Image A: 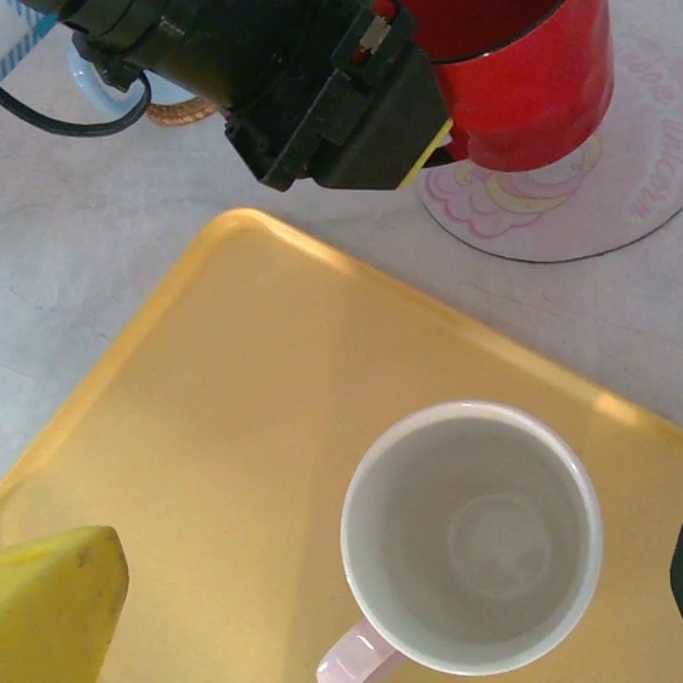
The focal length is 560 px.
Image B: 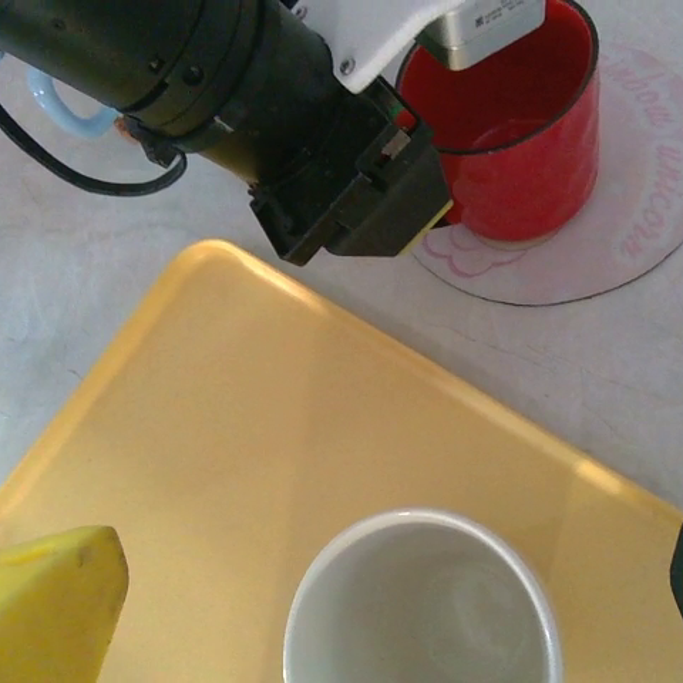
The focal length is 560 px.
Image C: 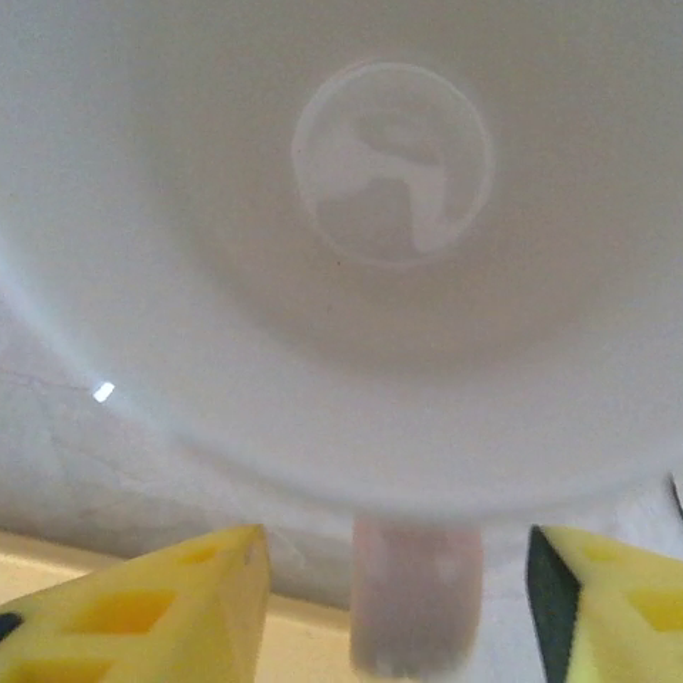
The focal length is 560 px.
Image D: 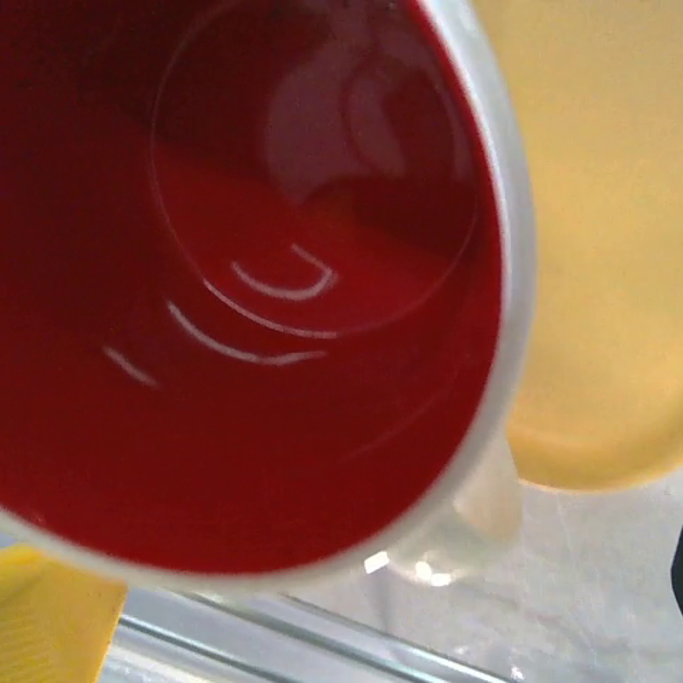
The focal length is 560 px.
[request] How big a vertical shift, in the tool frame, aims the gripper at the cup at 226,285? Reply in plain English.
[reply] Viewed through the wrist-mounted camera, the cup at 226,285 is displaced vertically from the gripper's boresight by 2.6cm up.
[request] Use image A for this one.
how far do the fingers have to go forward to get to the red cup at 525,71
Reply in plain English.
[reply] Moving straight along its axis, the tool tip reaches the level of the red cup at 525,71 after 16.6cm.
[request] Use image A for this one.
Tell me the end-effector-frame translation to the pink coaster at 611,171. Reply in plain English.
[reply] The end effector reaches the pink coaster at 611,171 with its fingertips after moving 12.5cm to the right, 1.9cm up and 26.7cm forward.
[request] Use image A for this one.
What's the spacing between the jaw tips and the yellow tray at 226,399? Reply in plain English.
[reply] The yellow tray at 226,399 sits 26.2cm from the gripper's fingertips.
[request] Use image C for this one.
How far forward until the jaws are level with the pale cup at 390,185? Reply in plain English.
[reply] Ignoring sideways offset, the pale cup at 390,185 is ahead of the fingertips along the tool axis by 7.5cm.
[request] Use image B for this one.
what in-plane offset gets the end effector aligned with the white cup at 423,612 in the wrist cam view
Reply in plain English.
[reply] To face the white cup at 423,612 head-on, the hand should translate 1.3cm to the right and 14.5cm down.
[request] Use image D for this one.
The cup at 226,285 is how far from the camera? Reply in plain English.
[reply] The cup at 226,285 lies at roughly 13.2cm from the camera.
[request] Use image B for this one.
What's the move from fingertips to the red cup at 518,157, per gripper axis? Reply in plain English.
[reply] Expressed in the hand's own frame, the displacement to the red cup at 518,157 is 5.0cm to the right, 4.0cm up and 17.3cm forward.
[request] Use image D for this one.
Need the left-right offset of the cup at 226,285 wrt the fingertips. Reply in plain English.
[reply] I need to move sideways to line up with the cup at 226,285, and the move is 4.0cm to the left.
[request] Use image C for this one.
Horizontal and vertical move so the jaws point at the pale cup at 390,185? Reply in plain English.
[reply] The end effector points straight at the pale cup at 390,185 after shifting 0.2cm to the left and 4.6cm up.
